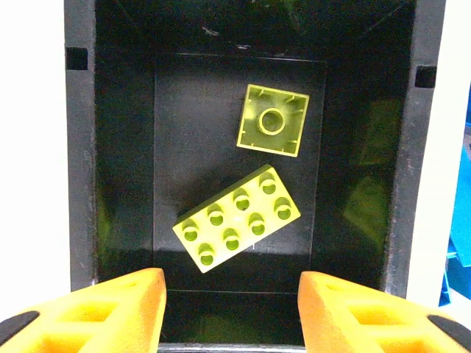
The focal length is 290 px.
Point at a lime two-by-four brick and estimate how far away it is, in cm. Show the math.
Location: (237, 219)
Edge pixels: (185, 249), (285, 189)
Apparent size = √((285 − 185)² + (249 − 189)²) = 117 px
Physical size ≈ 6.3 cm
Depth = focal length × physical size ÷ apparent size = 290 × 6.3 ÷ 117 = 15.6 cm
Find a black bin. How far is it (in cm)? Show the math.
Location: (81, 162)
Edge pixels: (69, 172), (419, 172)
Apparent size = 419 − 69 = 350 px
Physical size ≈ 11.8 cm
Depth = focal length × physical size ÷ apparent size = 290 × 11.8 ÷ 350 = 9.8 cm
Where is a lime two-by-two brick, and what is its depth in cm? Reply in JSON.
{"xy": [271, 120], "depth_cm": 15.4}
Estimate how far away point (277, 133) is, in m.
0.155
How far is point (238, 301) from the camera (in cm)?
17.7
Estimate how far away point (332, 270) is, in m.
0.149
